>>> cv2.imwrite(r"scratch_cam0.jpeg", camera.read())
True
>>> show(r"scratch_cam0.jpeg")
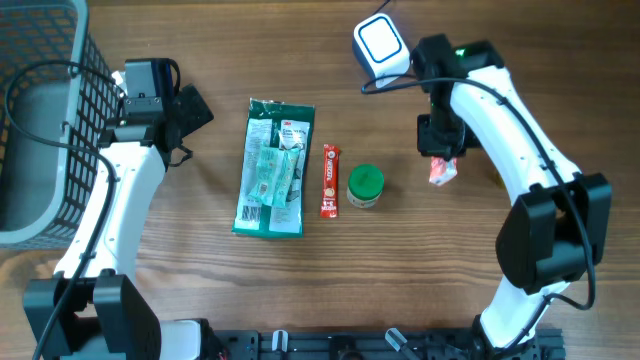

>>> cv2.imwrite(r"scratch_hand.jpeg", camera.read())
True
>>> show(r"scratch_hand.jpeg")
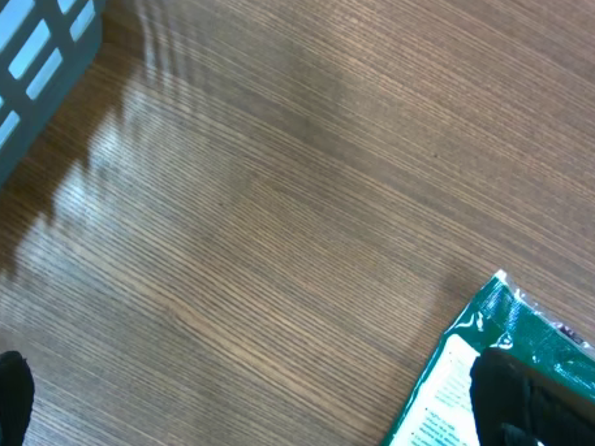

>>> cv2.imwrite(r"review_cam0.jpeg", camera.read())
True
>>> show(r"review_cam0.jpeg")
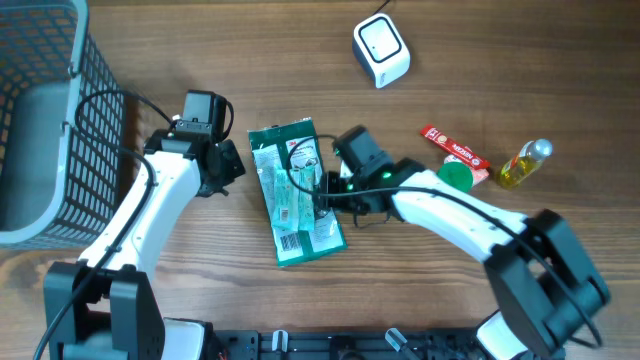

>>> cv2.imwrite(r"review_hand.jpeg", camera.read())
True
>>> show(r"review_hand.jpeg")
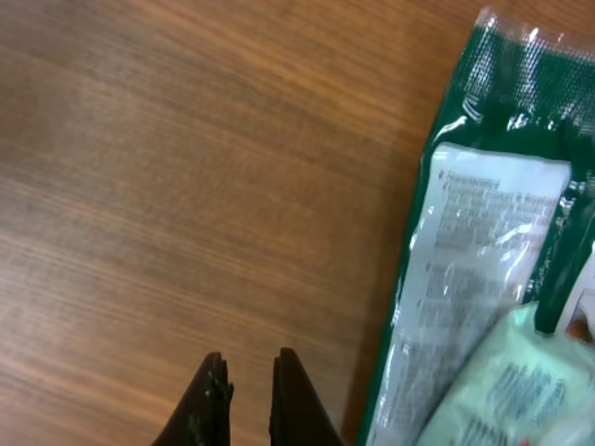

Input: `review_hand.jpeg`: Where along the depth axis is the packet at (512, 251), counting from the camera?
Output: That's 0.174 metres.
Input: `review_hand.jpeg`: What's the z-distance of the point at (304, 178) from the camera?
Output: Depth: 0.168 metres.
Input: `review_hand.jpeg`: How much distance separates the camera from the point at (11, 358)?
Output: That's 0.165 metres.
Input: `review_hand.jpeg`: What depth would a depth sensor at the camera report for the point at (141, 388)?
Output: 0.176 metres from the camera.
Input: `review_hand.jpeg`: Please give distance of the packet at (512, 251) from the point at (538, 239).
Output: 0.011 metres or so.
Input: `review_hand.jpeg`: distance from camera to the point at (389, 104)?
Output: That's 0.168 metres.
